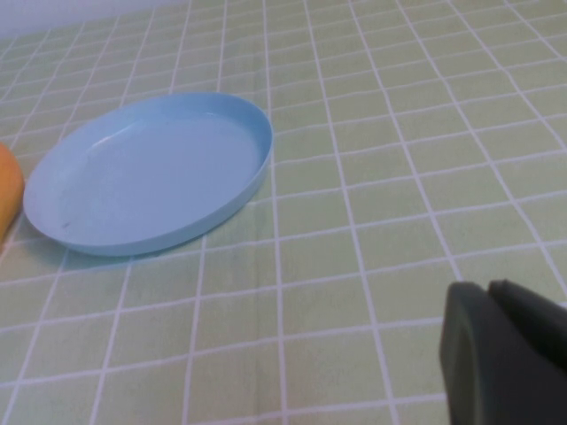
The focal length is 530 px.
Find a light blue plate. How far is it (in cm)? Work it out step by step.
Position in the image: (151, 169)
Opposite edges: (27, 217), (272, 135)
Size in pixels = √((272 - 27)² + (217 - 135)²) = 258 px
True size ≈ 18.0 cm
Depth = focal length · true size / size in pixels = 530 · 18.0 / 258 = 37.0 cm
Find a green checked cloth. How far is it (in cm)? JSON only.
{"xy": [399, 177], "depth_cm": 36.1}
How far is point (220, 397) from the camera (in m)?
0.257
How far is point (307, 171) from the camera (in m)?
0.380
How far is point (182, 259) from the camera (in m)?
0.329
